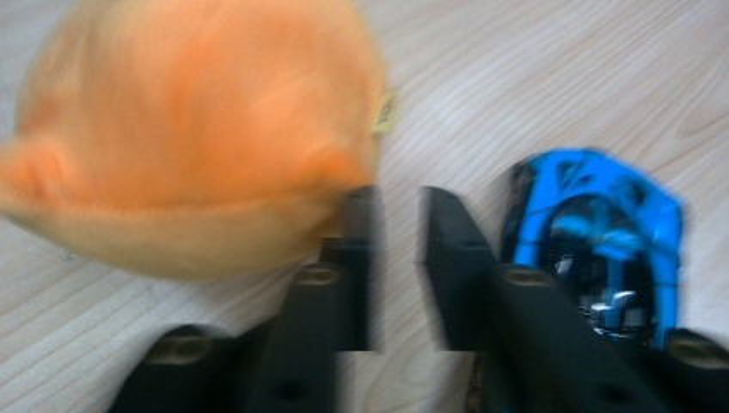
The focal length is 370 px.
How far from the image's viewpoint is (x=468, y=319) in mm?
81

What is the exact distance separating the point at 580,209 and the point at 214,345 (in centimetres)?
15.1

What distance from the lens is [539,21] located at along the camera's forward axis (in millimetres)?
243

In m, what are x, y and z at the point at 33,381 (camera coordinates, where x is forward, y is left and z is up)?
(0.155, 0.138, -0.073)

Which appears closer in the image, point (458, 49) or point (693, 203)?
point (693, 203)

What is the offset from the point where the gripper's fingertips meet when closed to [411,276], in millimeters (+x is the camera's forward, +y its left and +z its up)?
(56, -12, -24)

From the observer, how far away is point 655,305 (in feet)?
0.455

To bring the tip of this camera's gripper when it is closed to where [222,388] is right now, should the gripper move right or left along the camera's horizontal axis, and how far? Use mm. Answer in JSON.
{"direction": "left", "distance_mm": 32}

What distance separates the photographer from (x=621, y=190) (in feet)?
0.528

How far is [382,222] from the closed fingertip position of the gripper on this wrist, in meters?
0.068

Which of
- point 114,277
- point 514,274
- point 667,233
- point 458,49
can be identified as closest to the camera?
point 514,274

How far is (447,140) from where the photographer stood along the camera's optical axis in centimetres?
20.2

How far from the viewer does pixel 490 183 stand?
7.48 inches

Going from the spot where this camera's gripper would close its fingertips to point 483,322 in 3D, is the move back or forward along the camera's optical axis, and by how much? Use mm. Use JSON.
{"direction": "back", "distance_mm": 36}

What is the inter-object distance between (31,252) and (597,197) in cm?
26.5

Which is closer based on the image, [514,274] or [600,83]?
[514,274]

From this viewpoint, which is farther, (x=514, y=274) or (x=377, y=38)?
(x=377, y=38)

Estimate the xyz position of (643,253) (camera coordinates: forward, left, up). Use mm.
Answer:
(146, -110, -19)

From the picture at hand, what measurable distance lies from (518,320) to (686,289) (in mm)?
156

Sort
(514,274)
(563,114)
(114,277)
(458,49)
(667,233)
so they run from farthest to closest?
(458,49), (563,114), (114,277), (667,233), (514,274)

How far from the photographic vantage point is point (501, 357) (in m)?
0.066

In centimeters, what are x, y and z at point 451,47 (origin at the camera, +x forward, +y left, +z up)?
(23.5, -5.5, 10.1)

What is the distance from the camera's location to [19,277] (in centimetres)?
17.5

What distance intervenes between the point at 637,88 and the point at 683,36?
0.059m

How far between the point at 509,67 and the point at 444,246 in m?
0.183

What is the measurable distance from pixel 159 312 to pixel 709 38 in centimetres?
34.8

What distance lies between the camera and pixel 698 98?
0.211m
